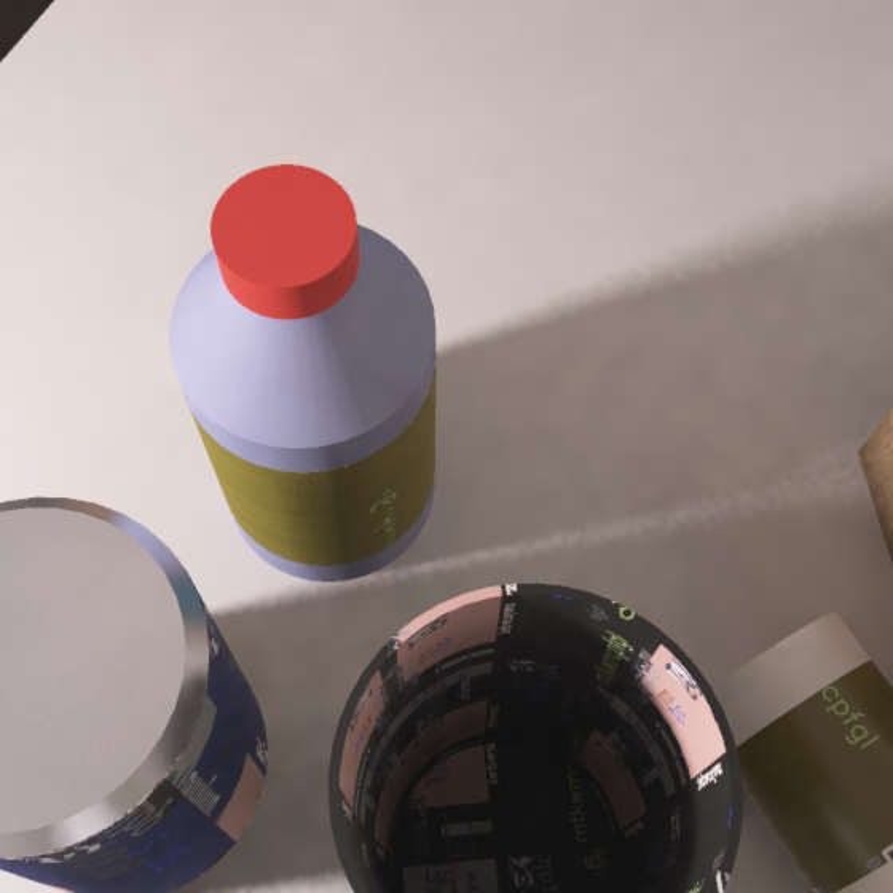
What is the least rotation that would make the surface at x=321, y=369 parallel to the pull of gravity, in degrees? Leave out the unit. 34
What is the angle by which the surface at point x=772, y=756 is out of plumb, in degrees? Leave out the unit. 39
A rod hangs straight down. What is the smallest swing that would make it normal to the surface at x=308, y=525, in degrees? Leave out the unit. 90
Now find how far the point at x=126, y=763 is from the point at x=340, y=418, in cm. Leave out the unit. 8.7
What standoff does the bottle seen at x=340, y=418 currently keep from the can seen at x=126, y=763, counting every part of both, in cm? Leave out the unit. 3.0
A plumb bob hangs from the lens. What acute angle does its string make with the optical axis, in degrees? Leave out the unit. 24
